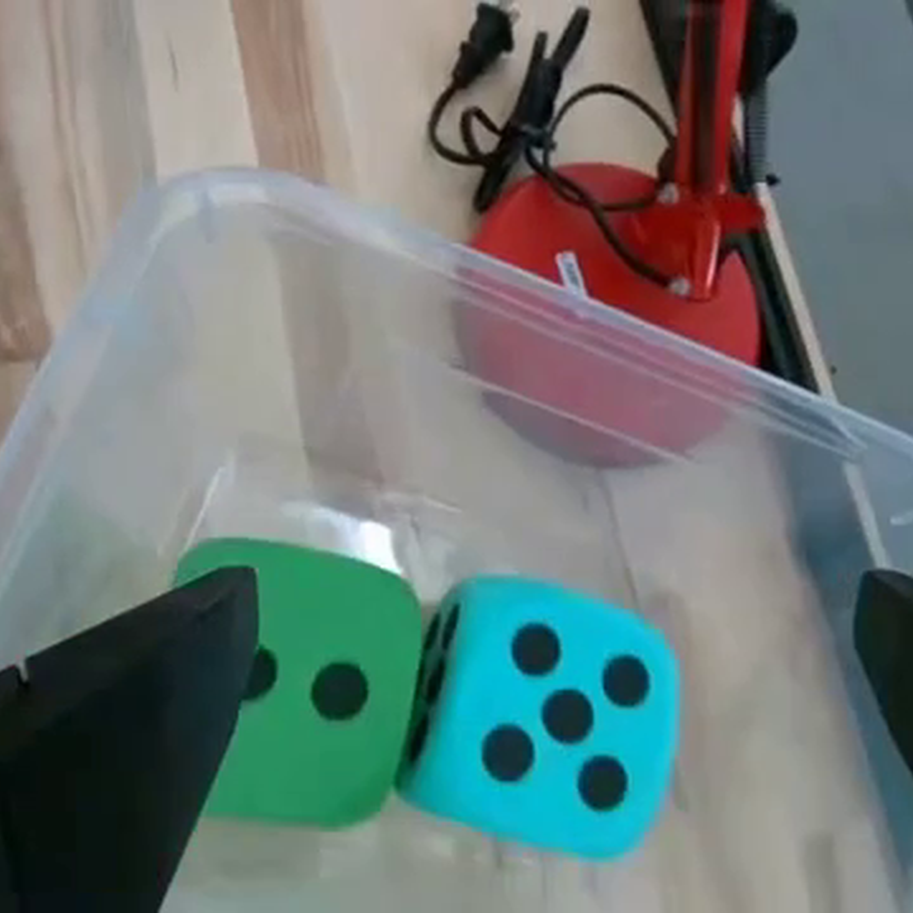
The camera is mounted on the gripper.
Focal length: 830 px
- Relative to the gripper, how far over to the left or right is the green die at 310,764?
A: 6.0 cm to the left B: 6.0 cm to the right
- A
- Approach-axis distance from fingertips to the green die at 310,764, please.
A: 1.2 cm B: 2.4 cm C: 4.8 cm D: 9.6 cm
- D
- Report fingertip-to-cyan die at 546,701 range.
A: 31.6 cm B: 16.2 cm C: 120.1 cm D: 61.6 cm
- B
- Along the tool's up/down axis, how far is the green die at 310,764 from the gripper's pointing line?
A: 11.0 cm up B: 11.0 cm down
- B
